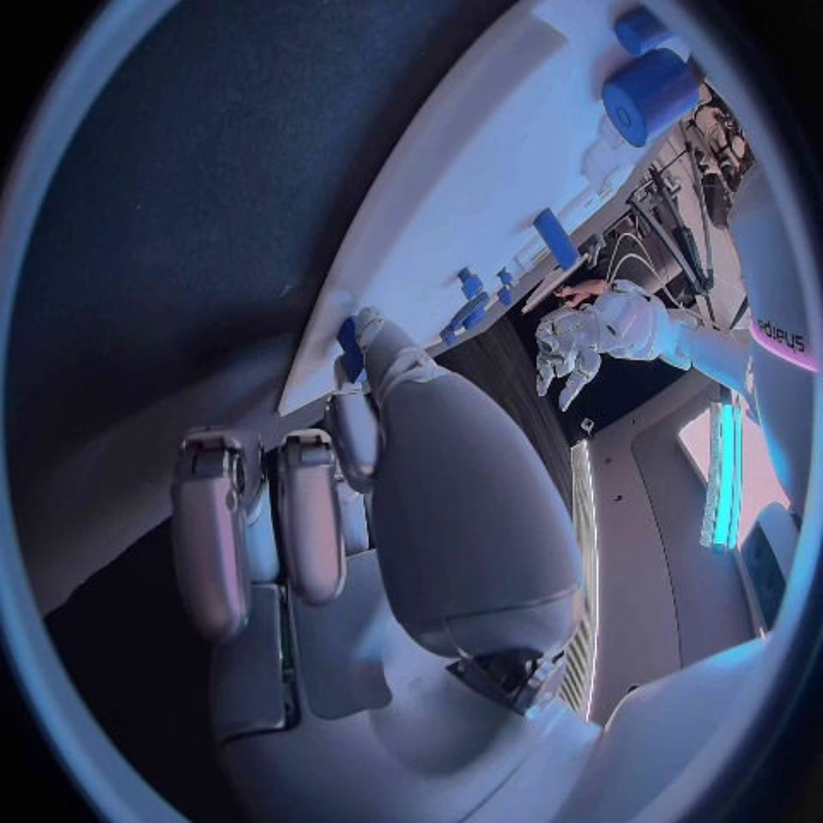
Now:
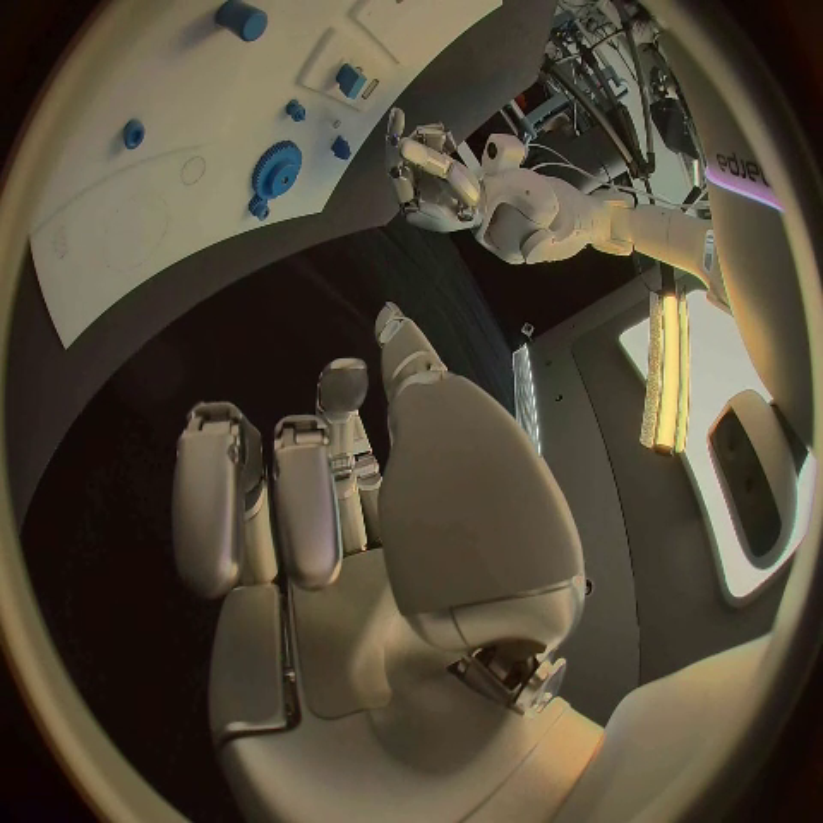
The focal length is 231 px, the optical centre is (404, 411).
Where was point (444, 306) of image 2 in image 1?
[516, 403]
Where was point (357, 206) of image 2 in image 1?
[474, 326]
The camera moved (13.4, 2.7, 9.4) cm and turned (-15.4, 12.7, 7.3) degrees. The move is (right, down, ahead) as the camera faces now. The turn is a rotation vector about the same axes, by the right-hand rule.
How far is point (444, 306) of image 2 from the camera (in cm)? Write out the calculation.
Same point in image 1: (516, 403)
Lens distortion: too large to triangulate
Depth by eye ≈ 151.9 cm
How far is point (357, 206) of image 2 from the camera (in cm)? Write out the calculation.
Same point in image 1: (474, 326)
Lens distortion: too large to triangulate
Depth by eye ≈ 44.7 cm
